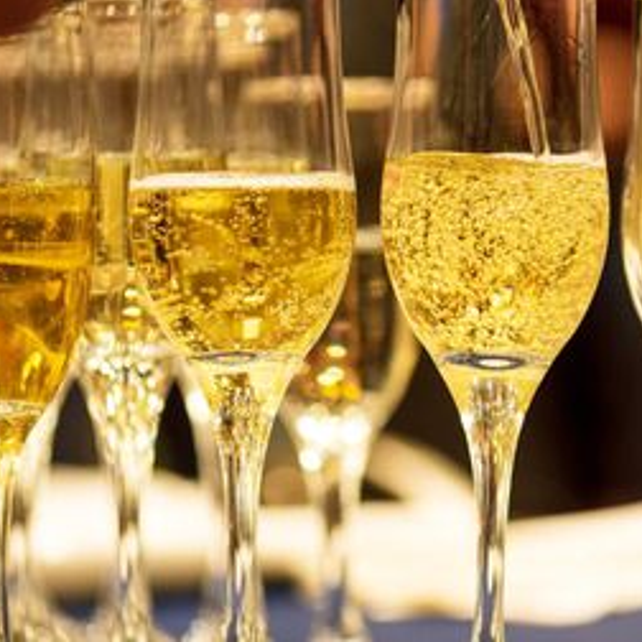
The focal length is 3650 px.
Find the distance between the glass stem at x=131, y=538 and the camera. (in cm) Maybe 108.6cm.
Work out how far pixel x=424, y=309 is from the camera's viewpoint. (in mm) About 992mm.
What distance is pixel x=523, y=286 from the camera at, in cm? 98.7cm or so.
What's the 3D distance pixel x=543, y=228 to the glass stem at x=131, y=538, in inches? Best guess: 7.2in.
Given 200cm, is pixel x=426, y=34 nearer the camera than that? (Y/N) Y
